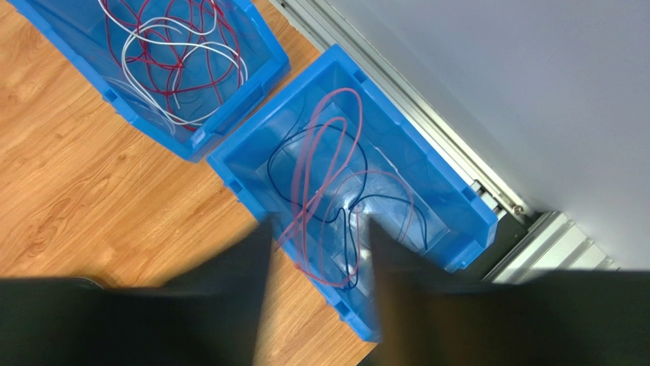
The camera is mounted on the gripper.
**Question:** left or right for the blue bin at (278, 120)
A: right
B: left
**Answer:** B

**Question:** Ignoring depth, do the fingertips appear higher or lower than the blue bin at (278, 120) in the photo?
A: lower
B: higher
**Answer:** A

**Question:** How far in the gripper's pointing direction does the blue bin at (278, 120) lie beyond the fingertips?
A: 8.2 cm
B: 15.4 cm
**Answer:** B

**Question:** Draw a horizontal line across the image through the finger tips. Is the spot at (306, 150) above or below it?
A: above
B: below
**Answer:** A

